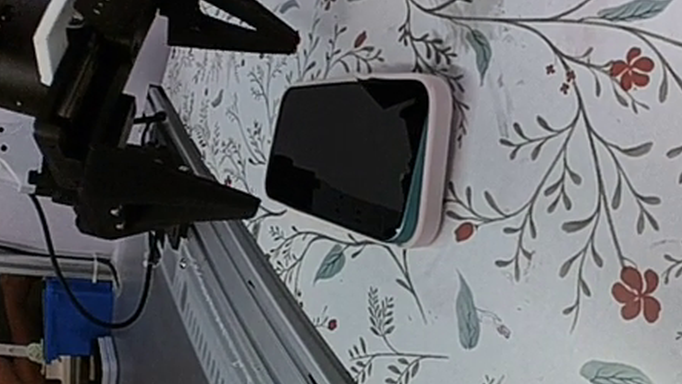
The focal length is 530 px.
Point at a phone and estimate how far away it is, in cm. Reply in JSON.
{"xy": [360, 149], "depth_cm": 24.0}
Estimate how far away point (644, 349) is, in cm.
14.9
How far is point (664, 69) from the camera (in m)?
0.155
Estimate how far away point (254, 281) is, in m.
0.344
